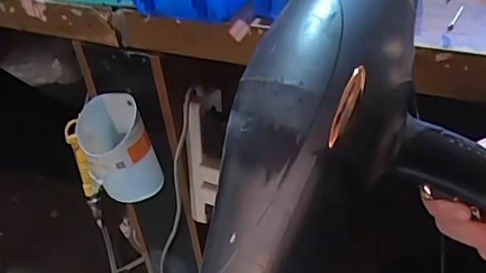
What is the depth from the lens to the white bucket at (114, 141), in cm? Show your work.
Edge pixels: (96, 96), (138, 202)
Real size across the view ~ 17.1 cm
Apparent size = sqrt((138 - 96)**2 + (202 - 96)**2) = 114 px
Focal length ~ 480 px
Distance from the camera = focal length * real size / apparent size = 480 * 17.1 / 114 = 72.0 cm
